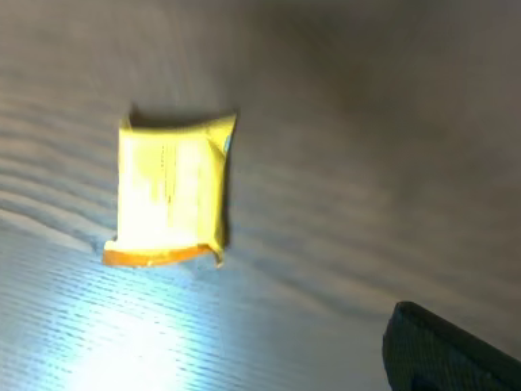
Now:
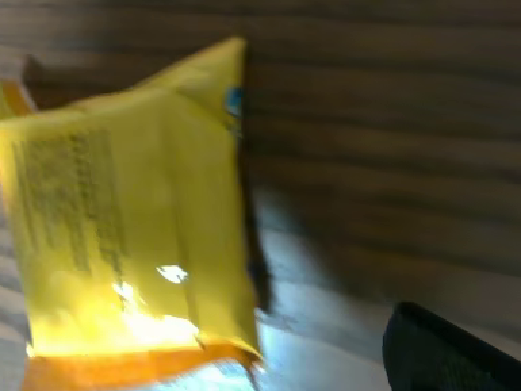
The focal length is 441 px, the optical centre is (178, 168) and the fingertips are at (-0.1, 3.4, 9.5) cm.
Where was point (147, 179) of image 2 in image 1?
[190, 168]
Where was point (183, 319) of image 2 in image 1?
[192, 233]
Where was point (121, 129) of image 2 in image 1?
[182, 146]
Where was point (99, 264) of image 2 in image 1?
[162, 201]
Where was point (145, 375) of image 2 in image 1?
[165, 260]
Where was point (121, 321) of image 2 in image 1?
[166, 231]
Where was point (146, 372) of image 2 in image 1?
[166, 259]
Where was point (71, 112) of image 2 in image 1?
[163, 135]
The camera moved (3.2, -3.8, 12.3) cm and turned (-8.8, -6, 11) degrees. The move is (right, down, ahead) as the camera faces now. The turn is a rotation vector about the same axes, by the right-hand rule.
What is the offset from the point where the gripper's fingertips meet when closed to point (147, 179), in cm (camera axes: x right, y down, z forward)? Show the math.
In image 1: (190, 168)
Lens distortion: small
Without the rotation = (190, 168) rotated by (8.8, 6, -11) degrees = (230, 93)
Parallax in y = 93 - 179 = -86 px
Pixels from centre = 93 - 168 = -75 px
Depth = (focal length * move down - pixels from centre * move ahead) / parallax = (441 * (-3.8) - (-75) * 12.3) / (-86) = (-1675.8 - (-922.5)) / (-86) = -753.3 / (-86) = 8.8 cm
Right of the camera = (x - centre x) * depth / focal length = (147 - 178) * 8.8 / 441 = -0.6 cm
Down from the camera = (y - centre y) * depth / focal length = (179 - 168) * 8.8 / 441 = 0.2 cm
Offset = (right, down, depth) - fingertips = (-0.6, 0.2, 8.8) - (-0.1, 3.4, 9.5) = (-0.5, -3.2, -0.7) cm
Between the fingers? no
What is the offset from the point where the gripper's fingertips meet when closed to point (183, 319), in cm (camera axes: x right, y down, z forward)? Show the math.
In image 1: (192, 233)
Lens distortion: small
Without the rotation = (192, 233) rotated by (8.8, 6, -11) degrees = (244, 157)
Parallax in y = 157 - 319 = -162 px
Pixels from centre = 157 - 168 = -11 px
Depth = (focal length * move down - pixels from centre * move ahead) / parallax = (441 * (-3.8) - (-11) * 12.3) / (-162) = (-1675.8 - (-135.3)) / (-162) = -1540.5 / (-162) = 9.5 cm
Right of the camera = (x - centre x) * depth / focal length = (183 - 178) * 9.5 / 441 = 0.1 cm
Down from the camera = (y - centre y) * depth / focal length = (319 - 168) * 9.5 / 441 = 3.3 cm
Offset = (right, down, depth) - fingertips = (0.1, 3.3, 9.5) - (-0.1, 3.4, 9.5) = (0.2, -0.1, 0.0) cm
Between the fingers? yes
